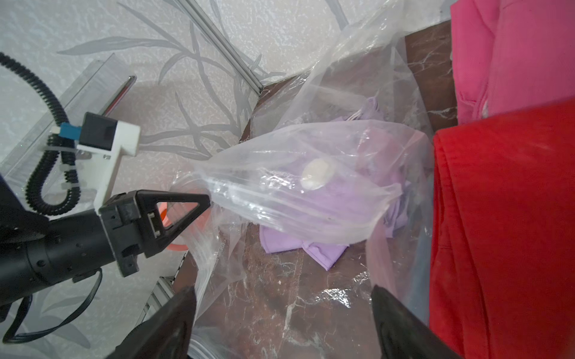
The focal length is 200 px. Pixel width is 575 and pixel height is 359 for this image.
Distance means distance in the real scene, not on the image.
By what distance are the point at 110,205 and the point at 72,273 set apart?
0.248 ft

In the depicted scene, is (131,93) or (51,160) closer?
(51,160)

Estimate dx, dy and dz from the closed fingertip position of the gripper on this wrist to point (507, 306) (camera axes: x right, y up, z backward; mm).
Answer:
(168, -36, -54)

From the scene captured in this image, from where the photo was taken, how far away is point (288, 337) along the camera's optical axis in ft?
1.06

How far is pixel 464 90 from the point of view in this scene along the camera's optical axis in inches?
10.48

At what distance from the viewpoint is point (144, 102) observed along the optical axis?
57.0 cm

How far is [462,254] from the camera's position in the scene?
0.585 feet

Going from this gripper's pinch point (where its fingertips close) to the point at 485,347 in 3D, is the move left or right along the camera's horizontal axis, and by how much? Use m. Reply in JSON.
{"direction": "right", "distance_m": 0.152}

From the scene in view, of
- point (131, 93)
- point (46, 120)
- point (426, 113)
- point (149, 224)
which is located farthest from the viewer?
point (131, 93)

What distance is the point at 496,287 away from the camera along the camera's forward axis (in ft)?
0.51

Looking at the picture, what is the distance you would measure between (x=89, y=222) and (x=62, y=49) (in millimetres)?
508

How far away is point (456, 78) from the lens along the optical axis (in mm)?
273

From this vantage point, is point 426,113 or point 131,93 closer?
point 426,113

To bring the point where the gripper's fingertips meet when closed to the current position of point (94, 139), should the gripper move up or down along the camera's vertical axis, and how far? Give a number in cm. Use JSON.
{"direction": "up", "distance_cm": 8.7}

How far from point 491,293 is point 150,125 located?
72.7 centimetres

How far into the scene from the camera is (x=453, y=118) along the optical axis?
1.045 feet

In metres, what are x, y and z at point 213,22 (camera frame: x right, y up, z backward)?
(-0.216, 0.475, -0.652)

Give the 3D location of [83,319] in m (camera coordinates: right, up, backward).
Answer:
(-0.500, -0.329, -0.510)

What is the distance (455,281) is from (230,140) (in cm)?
72.4

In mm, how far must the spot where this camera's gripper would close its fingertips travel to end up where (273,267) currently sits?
323

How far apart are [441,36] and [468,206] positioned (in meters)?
0.39

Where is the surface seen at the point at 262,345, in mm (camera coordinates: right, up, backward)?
(-32, -261, -343)

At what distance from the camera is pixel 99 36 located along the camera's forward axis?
1.618 ft

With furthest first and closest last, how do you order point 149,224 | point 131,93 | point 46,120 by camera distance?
1. point 131,93
2. point 46,120
3. point 149,224

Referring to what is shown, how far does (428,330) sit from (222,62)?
83.3 centimetres

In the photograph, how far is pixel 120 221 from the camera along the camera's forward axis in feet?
0.60
